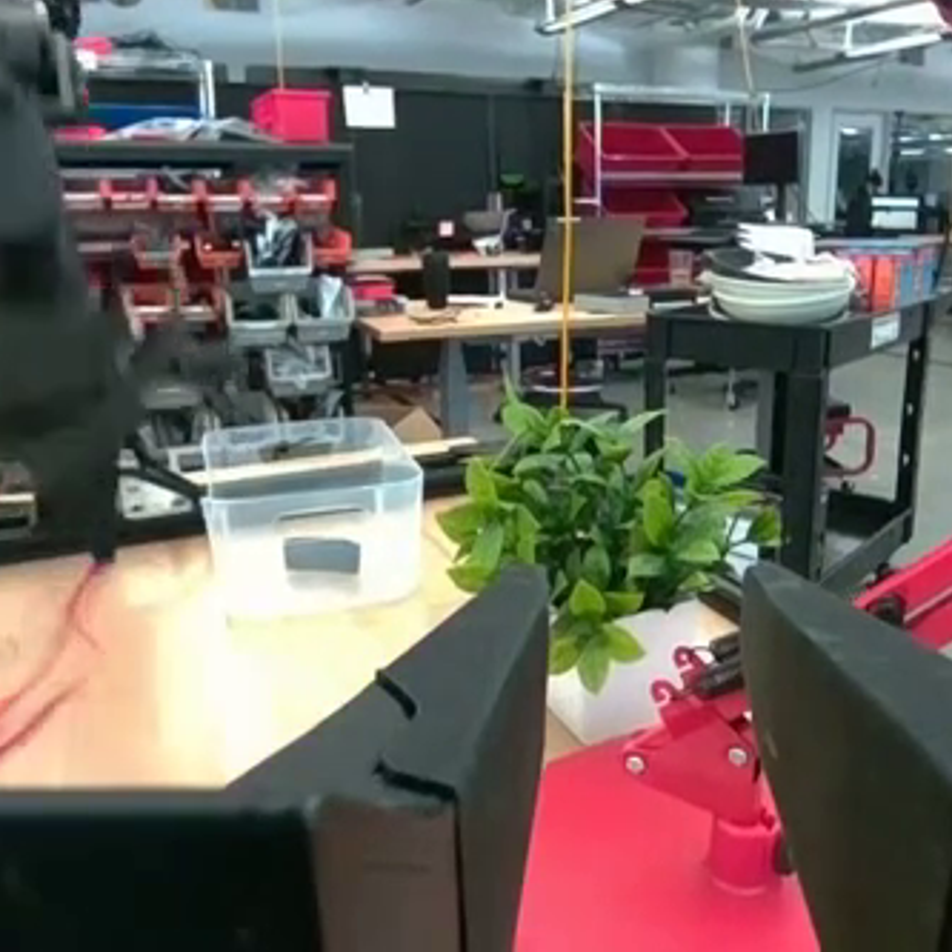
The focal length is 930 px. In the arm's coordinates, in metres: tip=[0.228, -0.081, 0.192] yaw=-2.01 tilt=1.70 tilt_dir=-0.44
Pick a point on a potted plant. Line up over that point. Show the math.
Potted plant: pixel (590, 541)
Where the gripper would land: below the picture
Error right in the picture ~ 0.004 m
Error up in the picture ~ 0.272 m
Picture right, in the arm's axes = (cos(yaw), sin(yaw)) = (cos(-2.01), sin(-2.01)) = (-0.425, -0.905)
Picture up, in the arm's axes = (-sin(yaw), cos(yaw)) = (0.905, -0.425)
Move = error right * picture right + error up * picture up = 0.004 * (-0.425, -0.905) + 0.272 * (0.905, -0.425) = (0.244, -0.119) m
Target = tip + move = (0.228, -0.081) + (0.244, -0.119) = (0.472, -0.200) m
Length of the move = sqrt(0.244**2 + (-0.119)**2) = 0.271 m
Lined up already (within 0.02 m)? 0.271 >= 0.02, so no
